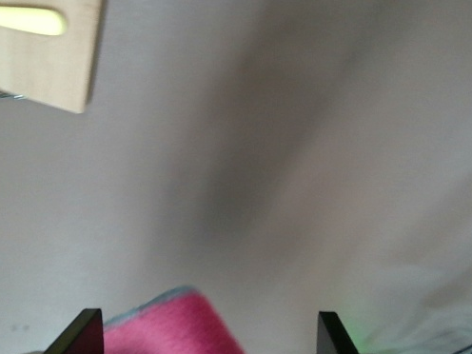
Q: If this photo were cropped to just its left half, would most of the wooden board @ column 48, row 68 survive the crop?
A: Yes.
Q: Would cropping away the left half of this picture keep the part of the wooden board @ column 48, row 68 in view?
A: No.
